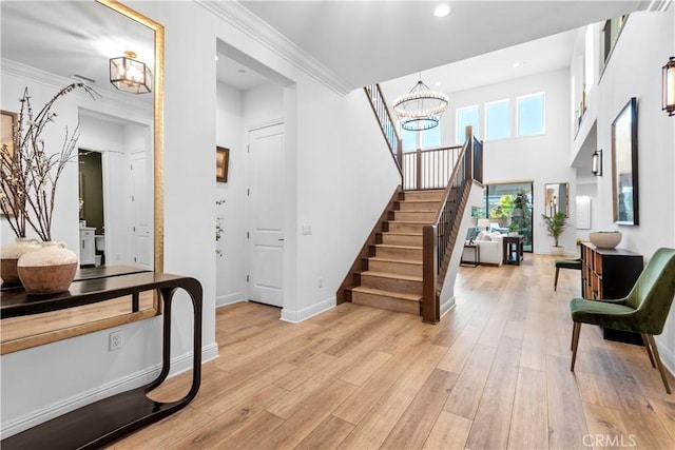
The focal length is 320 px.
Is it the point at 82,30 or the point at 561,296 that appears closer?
the point at 82,30

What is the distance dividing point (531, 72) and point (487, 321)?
31.8ft

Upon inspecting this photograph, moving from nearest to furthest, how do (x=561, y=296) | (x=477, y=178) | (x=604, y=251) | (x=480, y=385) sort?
1. (x=480, y=385)
2. (x=604, y=251)
3. (x=561, y=296)
4. (x=477, y=178)

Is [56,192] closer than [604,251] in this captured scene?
Yes

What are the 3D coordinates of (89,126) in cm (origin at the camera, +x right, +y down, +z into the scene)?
(-152, -60, 193)

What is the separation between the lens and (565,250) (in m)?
9.71

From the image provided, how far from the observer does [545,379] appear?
2254 millimetres

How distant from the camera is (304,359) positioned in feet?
8.49

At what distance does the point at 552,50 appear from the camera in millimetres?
8422

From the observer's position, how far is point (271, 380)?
2.25 m

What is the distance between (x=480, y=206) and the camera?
614 centimetres

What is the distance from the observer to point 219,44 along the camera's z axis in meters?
2.68

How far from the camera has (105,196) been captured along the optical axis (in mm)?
2035

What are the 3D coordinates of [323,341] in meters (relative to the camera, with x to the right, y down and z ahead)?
(-0.13, 1.10, 2.96)

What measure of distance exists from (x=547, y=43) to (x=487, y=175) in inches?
158

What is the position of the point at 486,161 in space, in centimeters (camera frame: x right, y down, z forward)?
(511, -217, 1081)

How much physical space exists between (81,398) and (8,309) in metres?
0.92

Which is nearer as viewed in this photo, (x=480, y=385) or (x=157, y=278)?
(x=157, y=278)

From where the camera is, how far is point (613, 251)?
126 inches

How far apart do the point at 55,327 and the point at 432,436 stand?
2116 millimetres

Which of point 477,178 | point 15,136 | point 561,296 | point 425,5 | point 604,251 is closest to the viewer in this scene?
point 15,136

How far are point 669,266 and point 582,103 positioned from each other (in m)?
6.39

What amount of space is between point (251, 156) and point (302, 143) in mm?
1205
